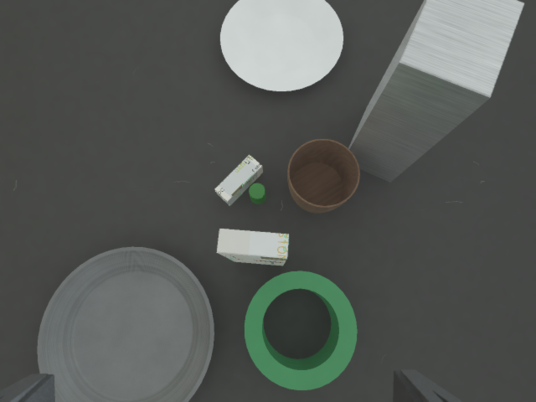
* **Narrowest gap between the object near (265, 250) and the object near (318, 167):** 1.9 inches
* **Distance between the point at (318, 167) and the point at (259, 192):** 3.3 inches
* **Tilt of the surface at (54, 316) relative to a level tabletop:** 39 degrees
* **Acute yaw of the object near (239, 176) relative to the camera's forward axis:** 47 degrees
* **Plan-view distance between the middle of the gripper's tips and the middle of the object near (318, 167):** 6.2 inches
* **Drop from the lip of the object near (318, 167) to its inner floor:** 2.2 inches
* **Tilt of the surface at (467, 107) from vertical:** 0 degrees
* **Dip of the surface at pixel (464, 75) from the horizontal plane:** 0 degrees
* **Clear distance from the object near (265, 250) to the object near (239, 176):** 1.9 inches
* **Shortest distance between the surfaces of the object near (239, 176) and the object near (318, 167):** 1.3 inches
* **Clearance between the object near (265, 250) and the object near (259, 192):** 2.0 inches
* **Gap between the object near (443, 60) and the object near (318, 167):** 0.3 inches
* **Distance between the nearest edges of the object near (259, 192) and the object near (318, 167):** 1.1 inches
